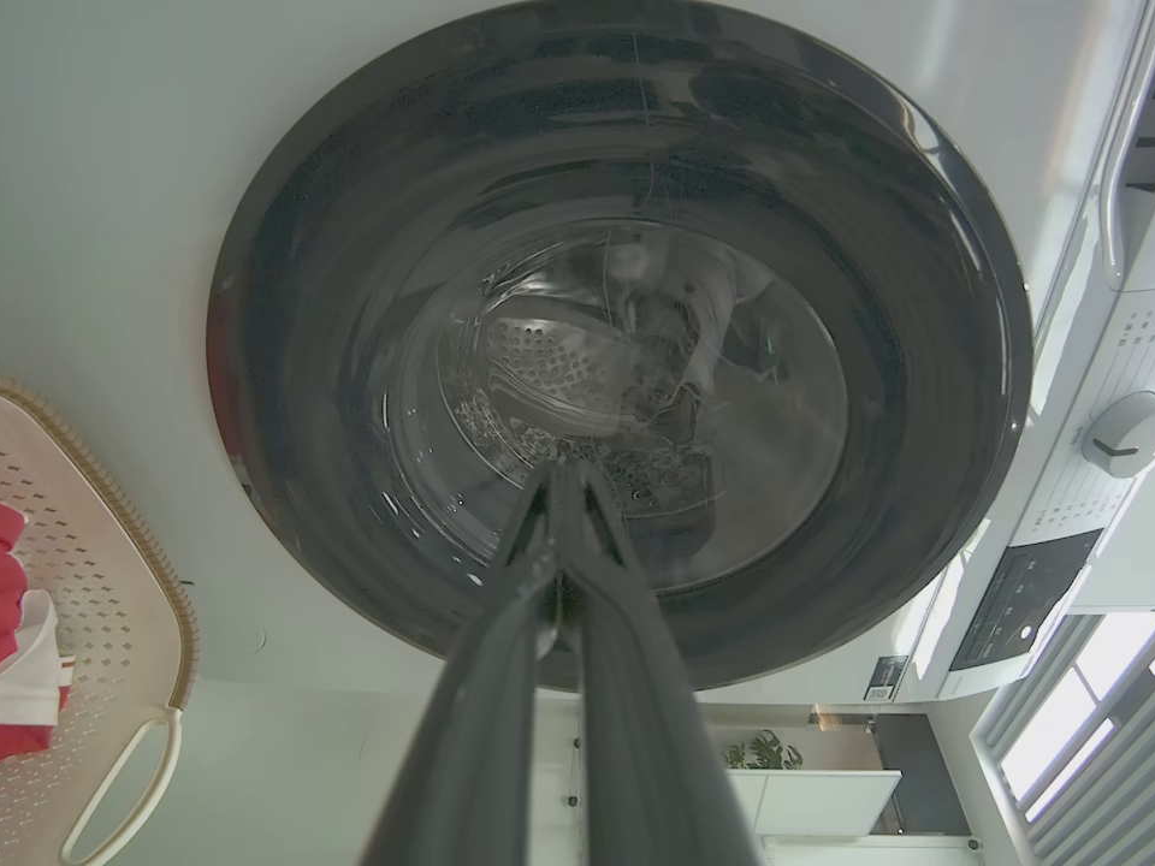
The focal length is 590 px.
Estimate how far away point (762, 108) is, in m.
0.252
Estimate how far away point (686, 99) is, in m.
0.254
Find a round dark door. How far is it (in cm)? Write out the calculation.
Position in the image: (325, 302)
Edges: (213, 283), (1028, 386)
Apparent size = √((1028 − 213)² + (386 − 283)²) = 821 px
Real size ≈ 43.8 cm
Distance from the camera = focal length × real size / apparent size = 590 × 43.8 / 821 = 31.5 cm
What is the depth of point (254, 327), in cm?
32.6
